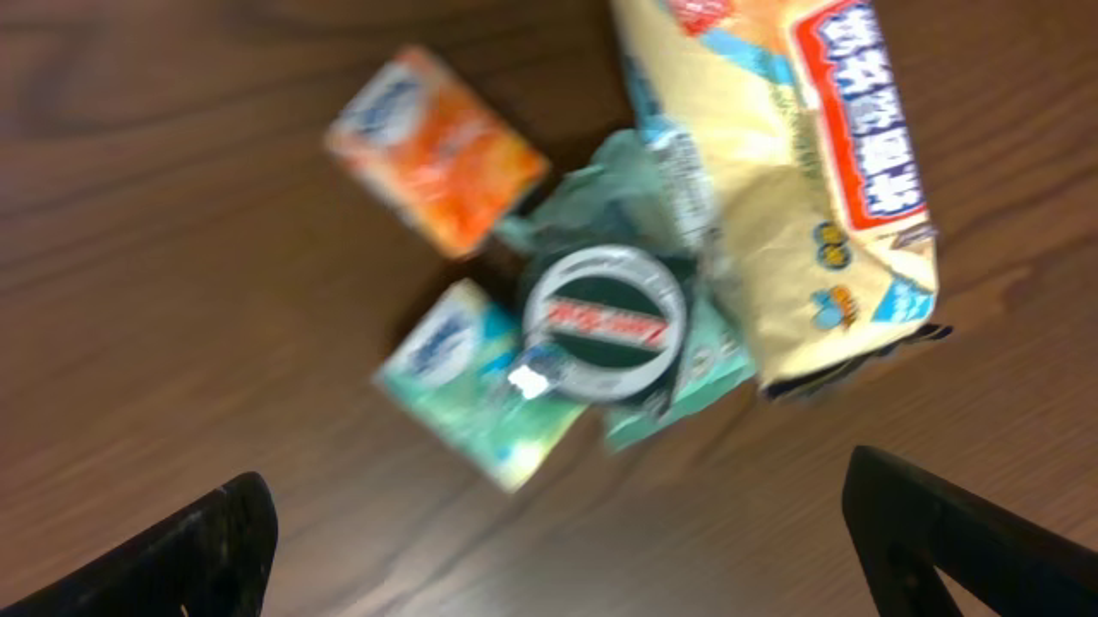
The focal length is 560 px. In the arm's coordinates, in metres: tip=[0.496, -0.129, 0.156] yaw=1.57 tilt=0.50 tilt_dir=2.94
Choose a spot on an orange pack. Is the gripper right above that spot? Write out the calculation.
Orange pack: pixel (421, 143)
Spot straight below the gripper: (509, 410)
Error right in the image ≈ -0.037 m
Error up in the image ≈ 0.107 m
Image right, in the arm's axes = (cos(yaw), sin(yaw)) = (cos(1.57), sin(1.57)) = (0.001, 1.000)
Image up, in the arm's axes = (-sin(yaw), cos(yaw)) = (-1.000, 0.001)
Move = error right × image right + error up × image up = -0.037 × (0.001, 1.000) + 0.107 × (-1.000, 0.001) = (-0.107, -0.037) m
Target = tip + move = (0.496, -0.129) + (-0.107, -0.037) = (0.389, -0.166) m
Distance to move = √((-0.107)² + (-0.037)²) = 0.113 m
Lined up (within 0.02 m)? 0.113 ≥ 0.02, so no
